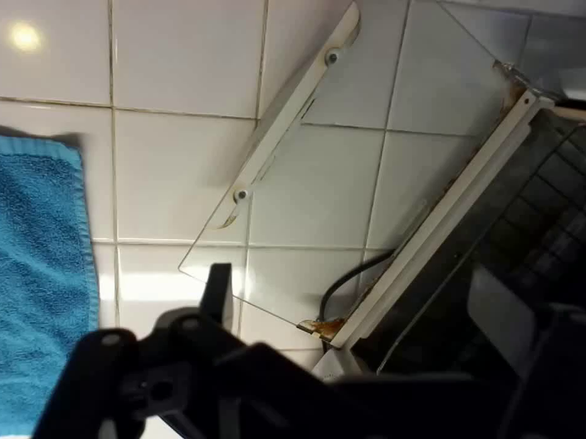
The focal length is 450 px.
### Pixel (452, 244) or the pale handle bar near (287, 125), farther from camera?
pixel (452, 244)

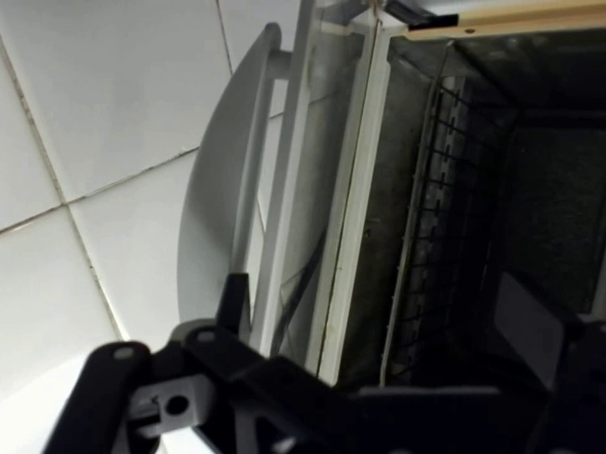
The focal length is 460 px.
### Pixel (573, 29) or the tabletop near (153, 82), farther from camera?
pixel (573, 29)

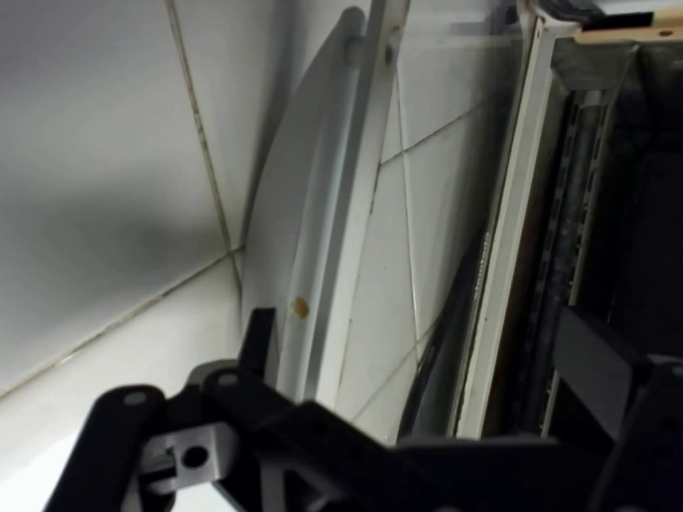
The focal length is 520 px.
### Pixel (658, 76) or pixel (148, 332), farther from camera?
pixel (658, 76)

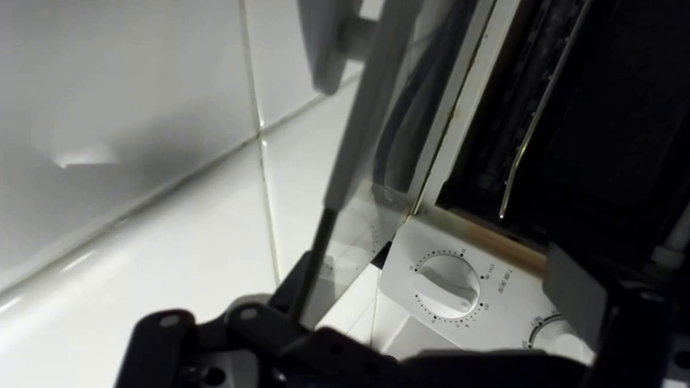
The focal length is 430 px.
### Pixel (270, 368) or the timer knob near (445, 287), farther from camera?
timer knob near (445, 287)

